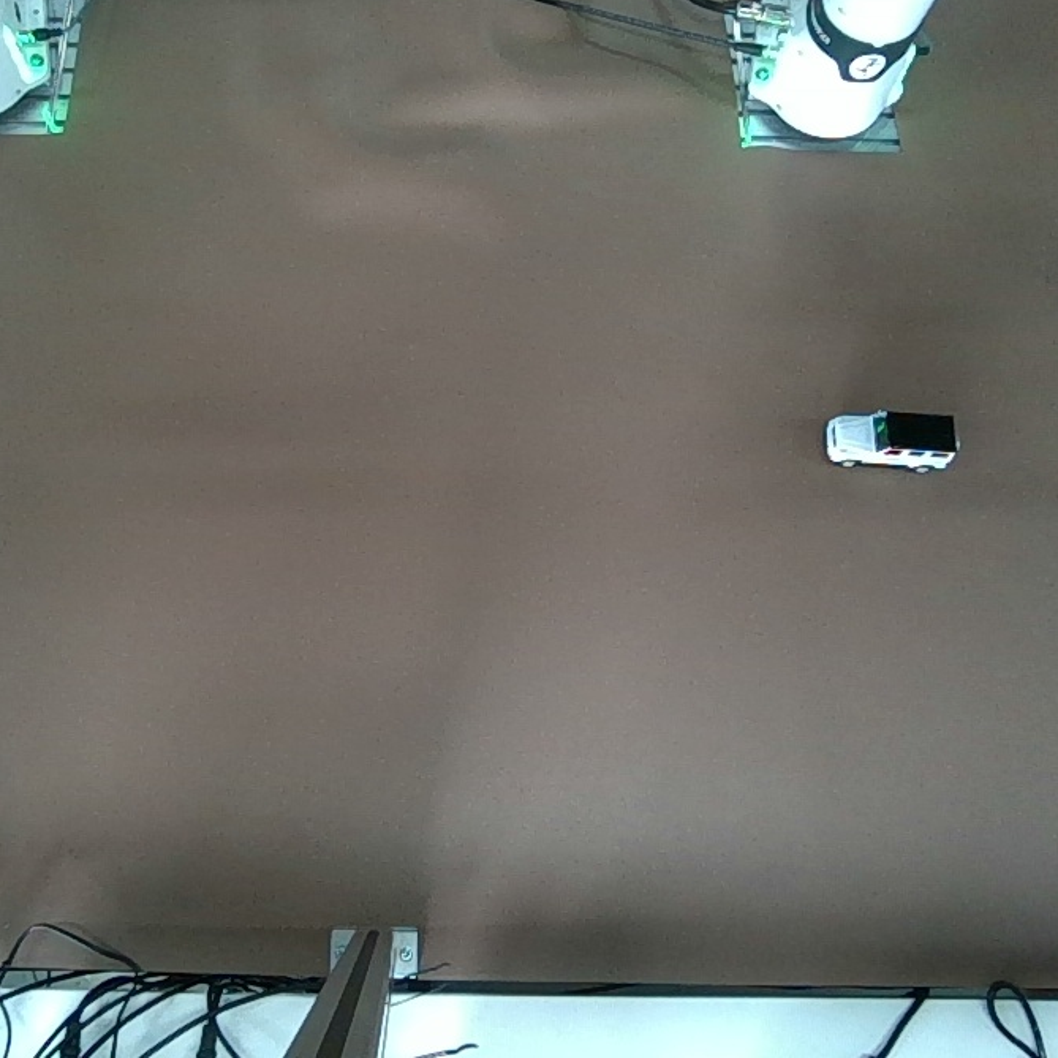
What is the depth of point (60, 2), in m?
1.306
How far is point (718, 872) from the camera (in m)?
0.984
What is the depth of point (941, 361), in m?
1.150
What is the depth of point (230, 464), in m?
1.113
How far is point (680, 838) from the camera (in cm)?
99.4
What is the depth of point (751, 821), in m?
0.994
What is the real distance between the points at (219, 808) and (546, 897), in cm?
32.4
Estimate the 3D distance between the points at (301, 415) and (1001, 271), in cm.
82.4
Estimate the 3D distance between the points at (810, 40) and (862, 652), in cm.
68.3
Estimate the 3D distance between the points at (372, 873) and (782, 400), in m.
0.662
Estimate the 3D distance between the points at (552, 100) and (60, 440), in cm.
70.4
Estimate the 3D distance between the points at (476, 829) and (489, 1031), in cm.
17.6
